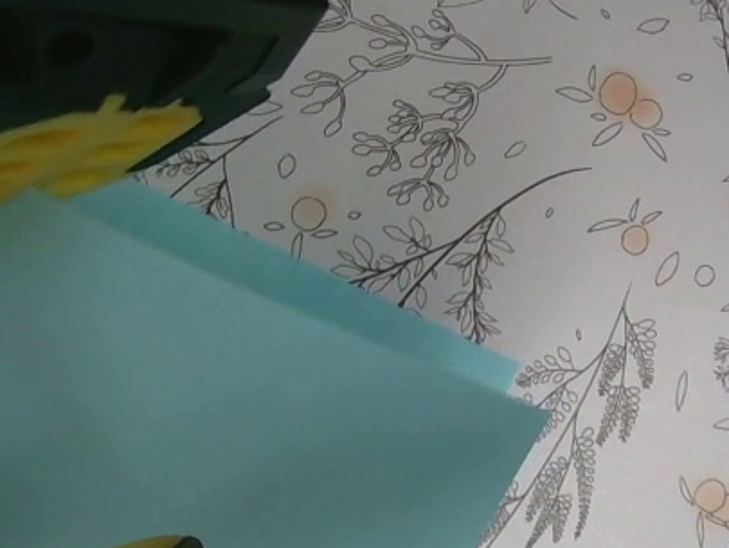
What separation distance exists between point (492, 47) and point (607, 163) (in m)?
0.05

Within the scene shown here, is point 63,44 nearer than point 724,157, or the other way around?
point 63,44

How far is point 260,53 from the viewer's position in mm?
108

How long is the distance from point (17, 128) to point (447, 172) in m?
0.11

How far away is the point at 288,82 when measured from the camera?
193 mm

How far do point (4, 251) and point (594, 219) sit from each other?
140 millimetres

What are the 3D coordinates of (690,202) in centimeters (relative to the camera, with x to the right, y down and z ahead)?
(9.3, -2.1, 19.1)

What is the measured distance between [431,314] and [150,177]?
80 mm

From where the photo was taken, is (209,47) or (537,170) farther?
(537,170)

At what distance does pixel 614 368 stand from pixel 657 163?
60mm

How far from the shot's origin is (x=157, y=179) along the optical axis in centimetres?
18.8

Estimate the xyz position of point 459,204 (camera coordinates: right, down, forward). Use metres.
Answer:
(0.026, -0.019, 0.189)

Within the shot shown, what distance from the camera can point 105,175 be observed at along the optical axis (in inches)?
5.46

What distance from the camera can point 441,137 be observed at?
19.2cm

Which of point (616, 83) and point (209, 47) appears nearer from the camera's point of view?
point (209, 47)

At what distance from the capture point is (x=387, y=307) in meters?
0.18

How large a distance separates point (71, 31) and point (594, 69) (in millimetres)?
150

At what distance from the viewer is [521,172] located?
191mm

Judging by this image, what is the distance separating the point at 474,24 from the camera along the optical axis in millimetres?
197

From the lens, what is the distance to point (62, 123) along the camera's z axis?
4.07 inches

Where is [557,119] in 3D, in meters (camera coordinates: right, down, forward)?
(0.054, -0.043, 0.194)
